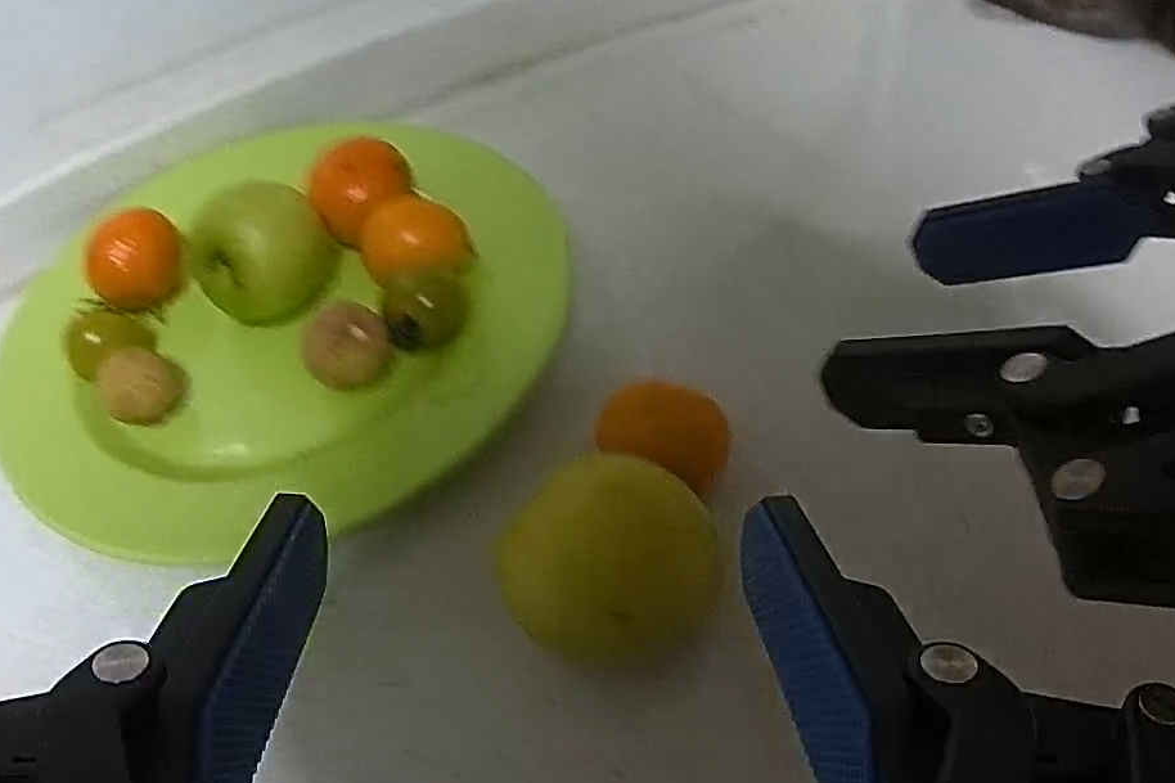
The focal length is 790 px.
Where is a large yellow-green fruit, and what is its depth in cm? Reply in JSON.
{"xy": [609, 567], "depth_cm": 15.7}
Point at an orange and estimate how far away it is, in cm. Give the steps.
Position in the image: (667, 422)
Edges: (605, 402), (728, 453)
Span in the image = √((728 - 605)² + (453 - 402)²) = 133 px
Physical span ≈ 3.6 cm
Depth = focal length × physical span / span in the image = 790 × 3.6 / 133 = 21.4 cm
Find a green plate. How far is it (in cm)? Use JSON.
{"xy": [174, 491], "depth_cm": 21.4}
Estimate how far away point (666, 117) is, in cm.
37.3
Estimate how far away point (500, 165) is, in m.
0.314
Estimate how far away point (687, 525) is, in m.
0.165
